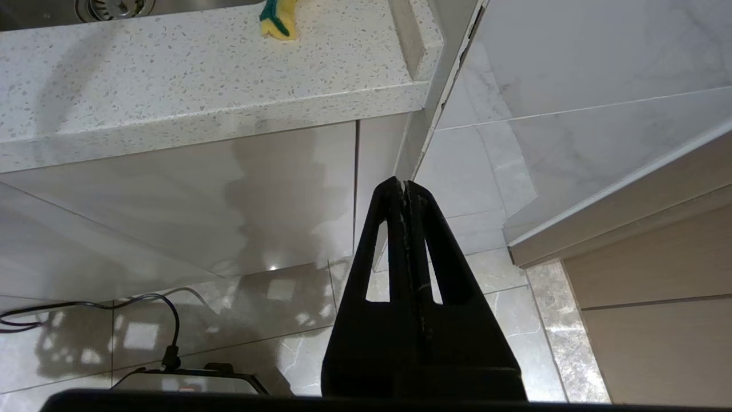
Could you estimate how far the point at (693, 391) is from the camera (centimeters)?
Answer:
approximately 67.2 centimeters
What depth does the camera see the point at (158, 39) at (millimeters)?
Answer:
approximately 296 millimeters
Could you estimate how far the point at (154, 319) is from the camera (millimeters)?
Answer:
approximately 936 millimeters
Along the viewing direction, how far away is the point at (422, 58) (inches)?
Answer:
approximately 11.1 inches
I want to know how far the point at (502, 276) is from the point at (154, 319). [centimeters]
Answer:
approximately 93.5 centimeters
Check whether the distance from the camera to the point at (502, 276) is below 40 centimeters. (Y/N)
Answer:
N
